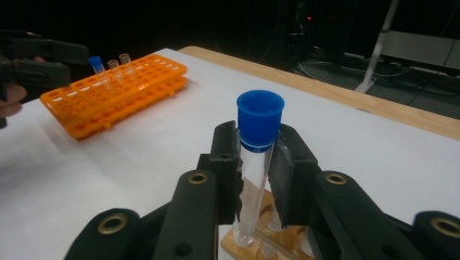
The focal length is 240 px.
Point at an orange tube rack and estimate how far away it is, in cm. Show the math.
Location: (90, 105)
Edges: (56, 118), (186, 71)
Size in pixels = √((186 − 56)² + (118 − 71)²) = 138 px
Real size ≈ 23.3 cm
Depth = focal length × real size / size in pixels = 240 × 23.3 / 138 = 40.5 cm
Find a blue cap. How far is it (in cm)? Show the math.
Location: (259, 103)
Edges: (260, 90), (260, 151)
Size in pixels = 151 − 90 = 61 px
Real size ≈ 2.0 cm
Depth = focal length × real size / size in pixels = 240 × 2.0 / 61 = 7.9 cm
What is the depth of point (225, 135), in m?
0.079
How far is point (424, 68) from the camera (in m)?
1.713
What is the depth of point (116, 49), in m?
1.228
